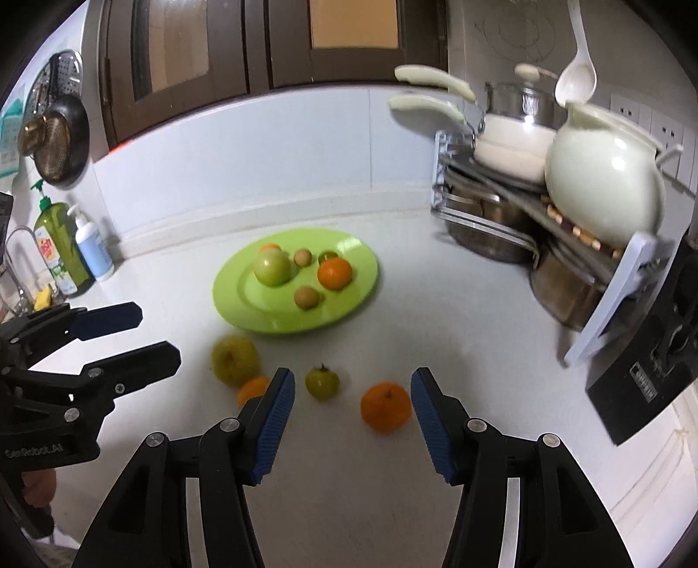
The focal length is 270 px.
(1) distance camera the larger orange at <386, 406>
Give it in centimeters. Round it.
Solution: It's roughly 19cm from the lens.
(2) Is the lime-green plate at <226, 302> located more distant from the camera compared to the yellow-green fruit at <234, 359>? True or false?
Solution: True
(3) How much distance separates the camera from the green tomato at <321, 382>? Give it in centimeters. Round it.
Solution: Close to 22cm.
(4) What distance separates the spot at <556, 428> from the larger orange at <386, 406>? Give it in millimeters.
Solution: Straight line: 174mm.
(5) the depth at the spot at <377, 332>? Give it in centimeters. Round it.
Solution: I'd estimate 28cm.
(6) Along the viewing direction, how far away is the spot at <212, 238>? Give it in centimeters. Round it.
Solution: Estimated at 47cm.
